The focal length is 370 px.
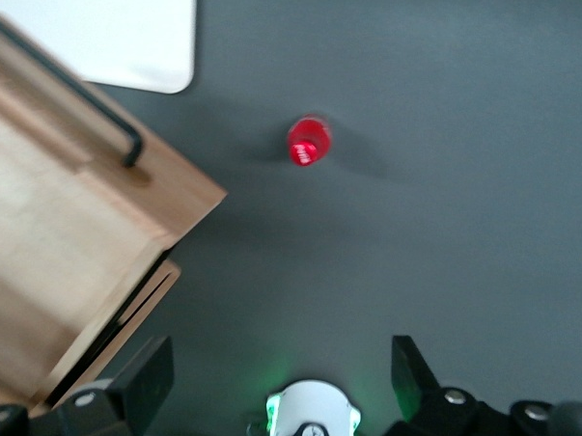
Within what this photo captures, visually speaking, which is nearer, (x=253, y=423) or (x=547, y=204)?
(x=547, y=204)

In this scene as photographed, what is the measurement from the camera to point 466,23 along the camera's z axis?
1.594ft

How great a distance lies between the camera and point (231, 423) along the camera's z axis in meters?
0.793

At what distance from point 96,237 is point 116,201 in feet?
0.504

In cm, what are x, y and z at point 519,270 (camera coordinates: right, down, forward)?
(37.8, 8.7, 60.1)

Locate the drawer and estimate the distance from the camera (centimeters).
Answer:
(66, 233), 39.5 centimeters

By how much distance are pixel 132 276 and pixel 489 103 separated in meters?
0.509

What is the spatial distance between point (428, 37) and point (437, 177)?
201mm

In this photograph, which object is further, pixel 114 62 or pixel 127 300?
pixel 114 62

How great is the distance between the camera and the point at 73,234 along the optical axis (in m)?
0.394

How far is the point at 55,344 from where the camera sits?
1.433 ft

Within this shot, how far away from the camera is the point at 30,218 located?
0.393 metres

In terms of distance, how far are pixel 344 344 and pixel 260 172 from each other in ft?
1.169

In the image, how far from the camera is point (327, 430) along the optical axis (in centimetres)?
64.9

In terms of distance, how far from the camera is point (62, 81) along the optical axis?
317mm

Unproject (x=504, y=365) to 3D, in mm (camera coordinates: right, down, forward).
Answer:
(392, 271, 669)

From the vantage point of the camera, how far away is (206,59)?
540mm
